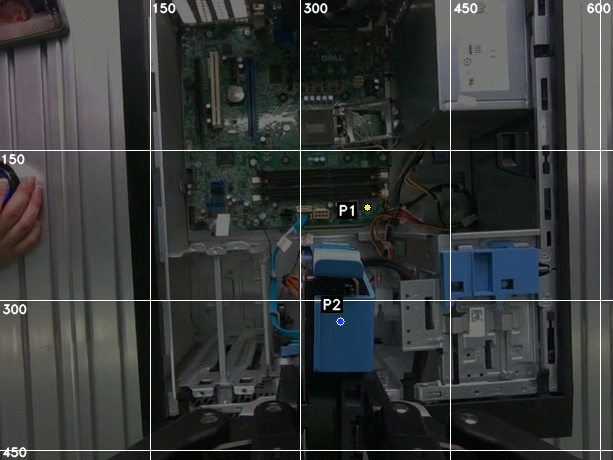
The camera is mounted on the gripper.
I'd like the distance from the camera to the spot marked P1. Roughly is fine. about 46 cm
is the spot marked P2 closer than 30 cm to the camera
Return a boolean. true
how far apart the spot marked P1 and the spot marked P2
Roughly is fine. about 34 cm
